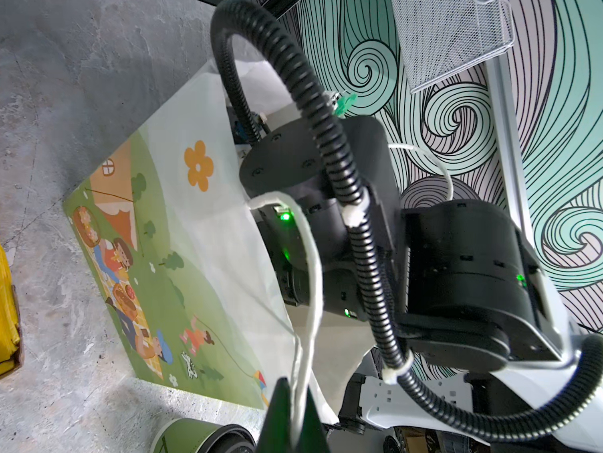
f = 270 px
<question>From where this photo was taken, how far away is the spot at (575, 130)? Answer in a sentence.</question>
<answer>It's roughly 500 mm from the lens.</answer>
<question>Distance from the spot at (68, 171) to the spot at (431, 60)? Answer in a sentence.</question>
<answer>They're about 569 mm apart.</answer>
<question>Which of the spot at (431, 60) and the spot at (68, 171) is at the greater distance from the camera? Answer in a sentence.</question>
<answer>It's the spot at (431, 60).</answer>
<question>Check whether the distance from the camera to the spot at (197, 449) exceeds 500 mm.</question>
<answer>No</answer>
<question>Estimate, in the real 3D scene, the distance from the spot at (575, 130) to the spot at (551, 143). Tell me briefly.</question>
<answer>Somewhere around 33 mm.</answer>
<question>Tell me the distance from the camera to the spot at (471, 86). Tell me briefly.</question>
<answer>550 mm.</answer>
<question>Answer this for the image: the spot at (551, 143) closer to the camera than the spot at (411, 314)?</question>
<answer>No</answer>
